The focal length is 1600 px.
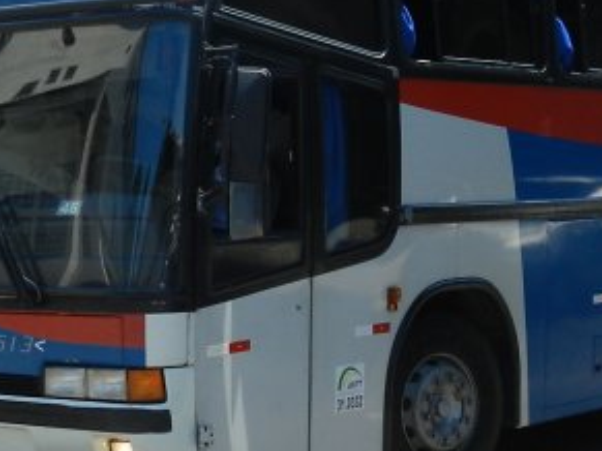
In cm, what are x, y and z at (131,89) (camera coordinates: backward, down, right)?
(-757, -64, -80)

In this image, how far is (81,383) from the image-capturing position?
24.6 feet

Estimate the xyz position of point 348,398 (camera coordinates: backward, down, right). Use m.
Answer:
(-8.37, 0.90, 0.25)

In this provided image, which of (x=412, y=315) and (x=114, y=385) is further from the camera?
(x=412, y=315)

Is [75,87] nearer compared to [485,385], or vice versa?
[75,87]

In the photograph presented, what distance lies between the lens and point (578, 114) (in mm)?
10091

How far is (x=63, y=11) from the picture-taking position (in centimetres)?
788

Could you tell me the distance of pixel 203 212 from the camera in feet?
24.4

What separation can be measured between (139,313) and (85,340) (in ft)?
1.07

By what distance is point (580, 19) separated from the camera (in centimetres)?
1018

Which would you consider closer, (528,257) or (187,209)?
(187,209)

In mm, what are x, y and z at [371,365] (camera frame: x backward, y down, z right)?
(-8521, 738, 374)

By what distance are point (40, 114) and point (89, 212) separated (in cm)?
60

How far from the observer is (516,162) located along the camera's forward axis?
31.5 ft

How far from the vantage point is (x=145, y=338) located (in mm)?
7327

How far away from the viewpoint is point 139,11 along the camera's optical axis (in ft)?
25.0

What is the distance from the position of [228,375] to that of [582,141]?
3546 millimetres

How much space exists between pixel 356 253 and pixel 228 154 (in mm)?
1238

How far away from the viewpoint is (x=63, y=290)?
7.56m

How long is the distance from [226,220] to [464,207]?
2.03 metres

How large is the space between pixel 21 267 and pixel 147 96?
1.02 m
